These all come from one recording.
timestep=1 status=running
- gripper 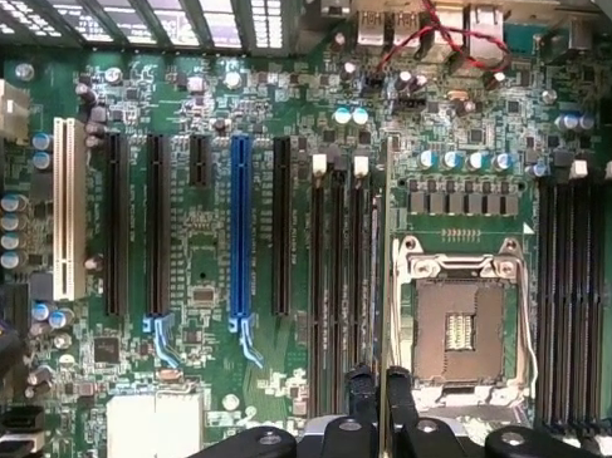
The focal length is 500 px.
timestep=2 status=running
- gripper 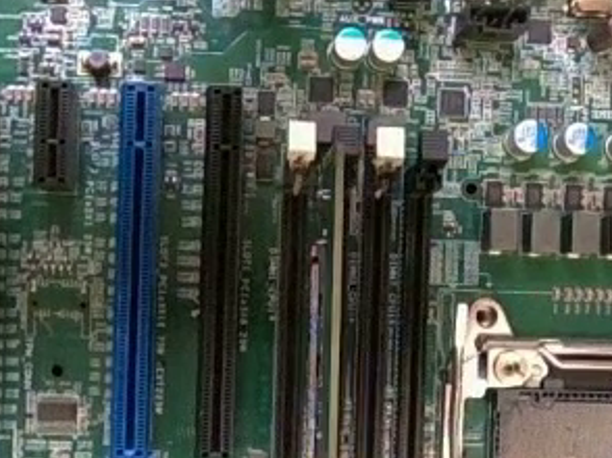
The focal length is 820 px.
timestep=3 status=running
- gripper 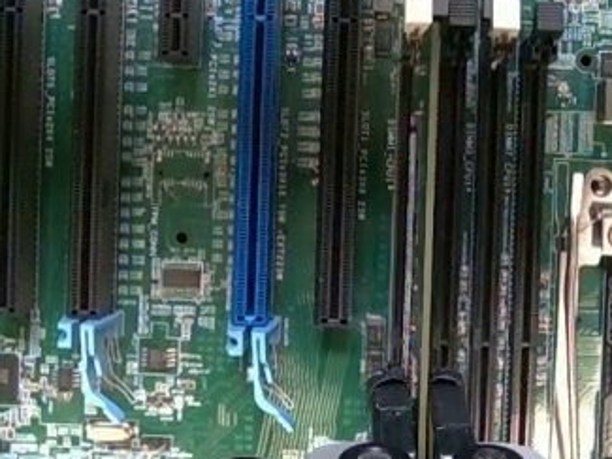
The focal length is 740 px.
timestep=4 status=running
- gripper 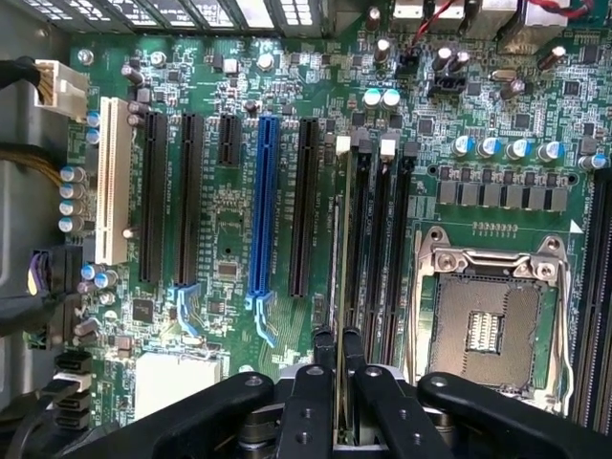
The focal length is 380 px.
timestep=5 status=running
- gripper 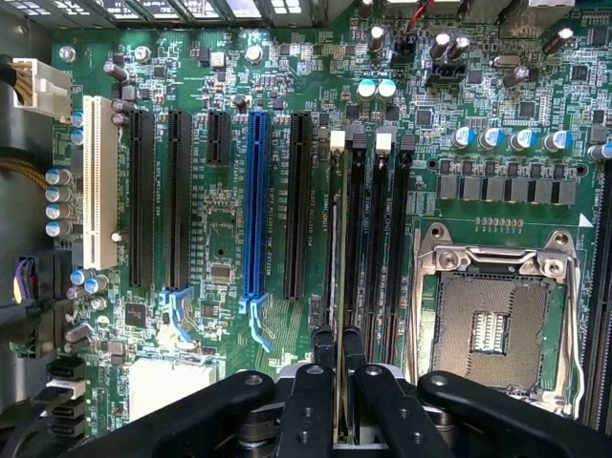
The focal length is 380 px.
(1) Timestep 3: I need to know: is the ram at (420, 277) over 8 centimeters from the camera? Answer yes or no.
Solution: Yes
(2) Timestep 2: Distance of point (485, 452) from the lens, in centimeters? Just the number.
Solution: 20.6
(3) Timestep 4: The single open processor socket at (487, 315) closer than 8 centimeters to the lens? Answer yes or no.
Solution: No
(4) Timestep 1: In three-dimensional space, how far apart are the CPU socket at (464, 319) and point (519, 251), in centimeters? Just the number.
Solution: 4.8
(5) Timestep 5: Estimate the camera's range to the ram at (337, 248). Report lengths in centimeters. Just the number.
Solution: 18.6
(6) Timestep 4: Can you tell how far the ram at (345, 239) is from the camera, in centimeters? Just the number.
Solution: 19.2
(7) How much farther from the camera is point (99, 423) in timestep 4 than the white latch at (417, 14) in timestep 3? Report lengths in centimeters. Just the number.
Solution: 5.0
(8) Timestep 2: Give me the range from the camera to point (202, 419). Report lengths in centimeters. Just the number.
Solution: 19.3
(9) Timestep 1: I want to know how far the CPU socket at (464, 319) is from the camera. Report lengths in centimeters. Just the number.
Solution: 26.0
